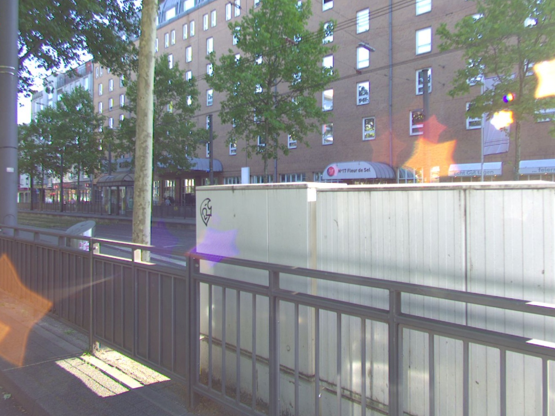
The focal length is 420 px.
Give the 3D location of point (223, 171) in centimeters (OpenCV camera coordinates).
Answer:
(-562, -374, 4378)

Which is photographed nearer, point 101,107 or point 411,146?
point 411,146

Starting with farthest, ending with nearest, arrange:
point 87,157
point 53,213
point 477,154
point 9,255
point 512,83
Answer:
point 53,213 > point 87,157 > point 477,154 > point 512,83 > point 9,255

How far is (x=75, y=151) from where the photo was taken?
40654mm

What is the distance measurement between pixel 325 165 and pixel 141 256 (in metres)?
26.3

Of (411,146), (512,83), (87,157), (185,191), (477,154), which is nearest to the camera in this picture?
(512,83)

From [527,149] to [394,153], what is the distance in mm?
8485

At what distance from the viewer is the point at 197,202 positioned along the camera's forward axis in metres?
3.07

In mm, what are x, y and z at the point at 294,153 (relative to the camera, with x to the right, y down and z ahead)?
(1486, -4699, 37137)

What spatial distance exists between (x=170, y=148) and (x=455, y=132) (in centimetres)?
1906

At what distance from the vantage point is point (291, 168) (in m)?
37.4

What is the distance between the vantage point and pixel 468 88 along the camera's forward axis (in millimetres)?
14620

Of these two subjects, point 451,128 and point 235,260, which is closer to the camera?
point 235,260

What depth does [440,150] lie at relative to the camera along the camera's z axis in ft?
93.6

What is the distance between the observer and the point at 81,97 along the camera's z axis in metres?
39.1

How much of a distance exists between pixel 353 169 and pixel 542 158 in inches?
444

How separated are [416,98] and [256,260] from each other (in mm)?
23004

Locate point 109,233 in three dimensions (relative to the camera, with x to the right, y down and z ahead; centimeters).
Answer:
(-809, 120, 2024)

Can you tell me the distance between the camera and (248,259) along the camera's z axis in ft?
37.0

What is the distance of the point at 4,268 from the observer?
19.0 ft

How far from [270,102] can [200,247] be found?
10576 millimetres

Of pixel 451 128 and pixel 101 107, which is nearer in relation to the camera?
pixel 451 128

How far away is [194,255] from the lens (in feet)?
39.2
